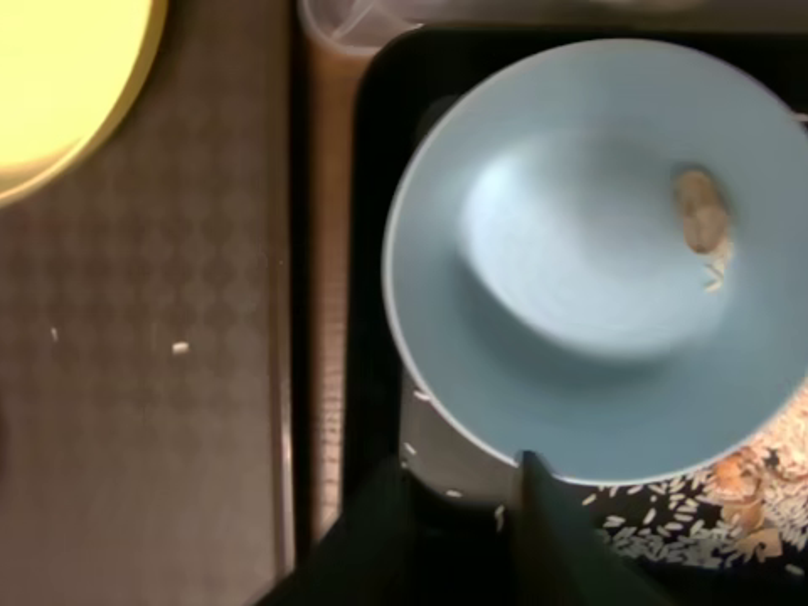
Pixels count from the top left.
If the image were flipped top to bottom before planning, on which side, left or right, would the light-blue bowl at x=595, y=364 appear? Answer: right
With x growing to the right, is centre_x minus the light-blue bowl at x=595, y=364's x greater than zero? Answer: no
